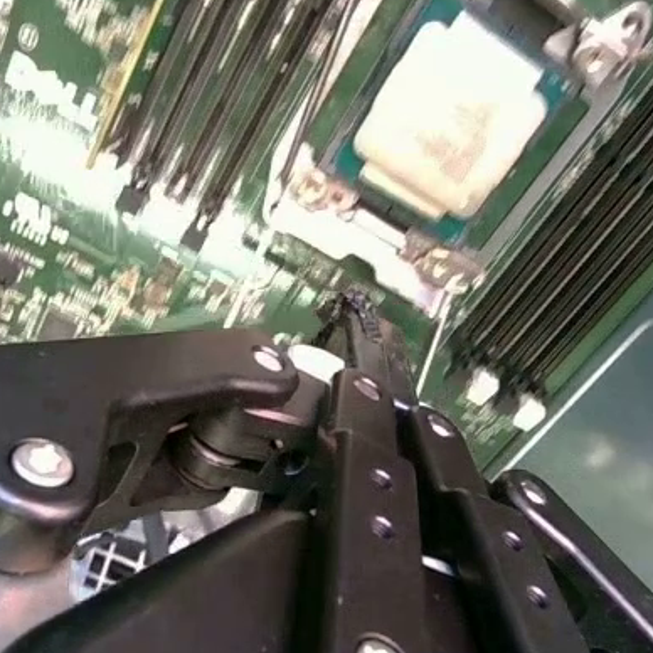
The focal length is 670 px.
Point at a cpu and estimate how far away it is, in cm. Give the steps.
Location: (463, 105)
Endpoints: (387, 79), (513, 163)
Size in the image = √((513 − 387)² + (163 − 79)²) = 151 px
Real size ≈ 4.3 cm
Depth = focal length × real size / size in the image = 670 × 4.3 / 151 = 19.1 cm
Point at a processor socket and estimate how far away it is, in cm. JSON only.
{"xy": [421, 251], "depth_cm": 20.8}
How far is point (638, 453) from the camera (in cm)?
19.8
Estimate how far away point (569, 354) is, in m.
0.229
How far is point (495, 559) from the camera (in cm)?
9.1
